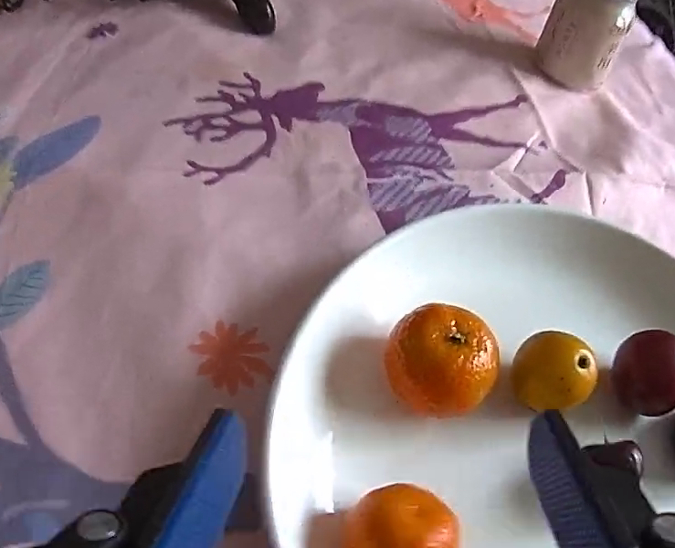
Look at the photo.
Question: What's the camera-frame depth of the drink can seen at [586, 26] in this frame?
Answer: about 14.3 inches

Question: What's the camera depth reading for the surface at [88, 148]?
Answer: about 11.5 inches

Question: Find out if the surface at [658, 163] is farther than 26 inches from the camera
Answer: no

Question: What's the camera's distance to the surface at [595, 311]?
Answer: about 10.3 inches

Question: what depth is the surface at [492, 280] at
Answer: about 10.2 inches

